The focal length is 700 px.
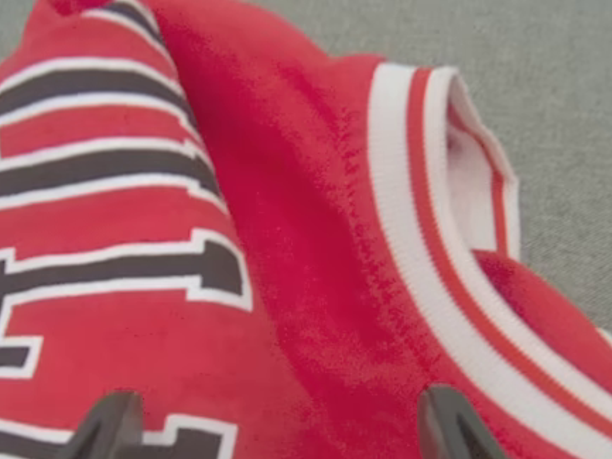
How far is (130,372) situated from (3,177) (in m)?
0.050

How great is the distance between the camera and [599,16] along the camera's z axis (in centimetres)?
24.0

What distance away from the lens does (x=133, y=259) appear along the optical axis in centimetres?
12.3

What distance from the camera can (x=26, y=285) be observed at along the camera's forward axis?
0.126m

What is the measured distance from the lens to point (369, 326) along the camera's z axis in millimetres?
131

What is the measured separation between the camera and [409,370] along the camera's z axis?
0.125 metres

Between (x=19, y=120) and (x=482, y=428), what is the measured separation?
0.347 feet

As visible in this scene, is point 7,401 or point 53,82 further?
point 53,82

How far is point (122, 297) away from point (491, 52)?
0.512 feet

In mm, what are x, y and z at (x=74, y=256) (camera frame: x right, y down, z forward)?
(-42, 5, 126)

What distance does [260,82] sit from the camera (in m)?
0.148

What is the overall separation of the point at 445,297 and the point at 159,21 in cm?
8.3

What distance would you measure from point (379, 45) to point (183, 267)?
0.139m

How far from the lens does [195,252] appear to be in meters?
0.121

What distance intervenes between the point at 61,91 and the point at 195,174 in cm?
3.4

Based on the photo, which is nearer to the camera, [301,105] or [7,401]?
[7,401]

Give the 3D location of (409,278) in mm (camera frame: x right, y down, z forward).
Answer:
(19, 9, 130)

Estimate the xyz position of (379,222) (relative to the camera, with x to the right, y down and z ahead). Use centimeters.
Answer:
(1.4, -0.1, 13.3)

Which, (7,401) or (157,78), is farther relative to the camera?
(157,78)

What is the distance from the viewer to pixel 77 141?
13.6 centimetres

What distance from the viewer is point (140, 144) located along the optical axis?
0.133 meters
